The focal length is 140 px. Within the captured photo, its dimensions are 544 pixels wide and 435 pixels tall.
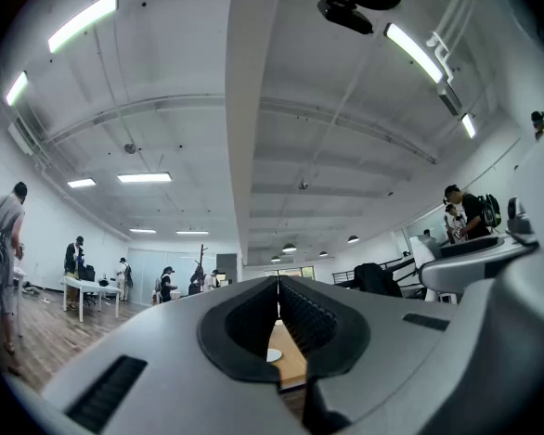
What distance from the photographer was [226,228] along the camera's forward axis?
271.81 inches

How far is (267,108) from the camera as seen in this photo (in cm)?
188.2

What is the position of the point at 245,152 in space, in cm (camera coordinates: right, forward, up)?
(-24.1, 117.7, 58.2)

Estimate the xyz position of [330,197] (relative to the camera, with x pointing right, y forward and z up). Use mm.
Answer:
(2168, 4871, 744)

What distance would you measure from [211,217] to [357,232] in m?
7.364

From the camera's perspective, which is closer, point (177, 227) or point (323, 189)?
point (323, 189)

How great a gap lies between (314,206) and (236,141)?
15.667 ft

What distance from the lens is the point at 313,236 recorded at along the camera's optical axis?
776.1 cm

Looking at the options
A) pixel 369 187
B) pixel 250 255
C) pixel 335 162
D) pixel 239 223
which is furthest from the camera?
pixel 250 255

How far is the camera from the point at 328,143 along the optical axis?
9.167 ft

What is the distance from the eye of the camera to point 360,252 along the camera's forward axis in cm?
692.1

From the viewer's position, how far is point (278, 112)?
192.1cm

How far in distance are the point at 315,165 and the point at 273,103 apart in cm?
190.2

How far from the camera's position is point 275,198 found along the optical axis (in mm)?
4712

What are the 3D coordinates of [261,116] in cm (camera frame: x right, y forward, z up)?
(-20.8, 217.4, 181.7)

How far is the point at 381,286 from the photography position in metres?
1.283

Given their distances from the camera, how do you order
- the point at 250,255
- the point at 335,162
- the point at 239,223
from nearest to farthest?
the point at 239,223 → the point at 335,162 → the point at 250,255

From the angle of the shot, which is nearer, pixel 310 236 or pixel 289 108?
pixel 289 108

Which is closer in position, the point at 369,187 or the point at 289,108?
the point at 289,108

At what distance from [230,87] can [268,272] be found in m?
7.553

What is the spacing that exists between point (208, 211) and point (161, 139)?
3.337 meters

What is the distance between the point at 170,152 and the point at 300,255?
23.904 feet

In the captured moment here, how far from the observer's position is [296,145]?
2.863 metres
